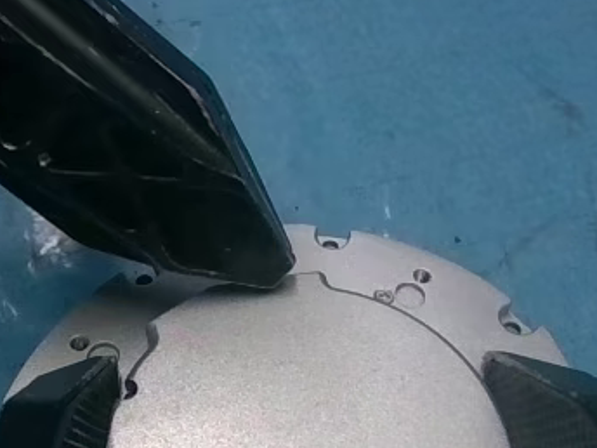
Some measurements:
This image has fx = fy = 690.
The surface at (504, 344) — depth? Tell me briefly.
About 110 millimeters from the camera.
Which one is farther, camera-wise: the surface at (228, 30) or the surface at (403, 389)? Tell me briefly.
The surface at (228, 30), I'd say.
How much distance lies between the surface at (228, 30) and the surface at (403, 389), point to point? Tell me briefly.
Looks like 135 millimeters.
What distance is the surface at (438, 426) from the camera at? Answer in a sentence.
It's 93 millimeters away.
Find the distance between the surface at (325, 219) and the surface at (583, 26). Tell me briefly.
Around 108 millimeters.
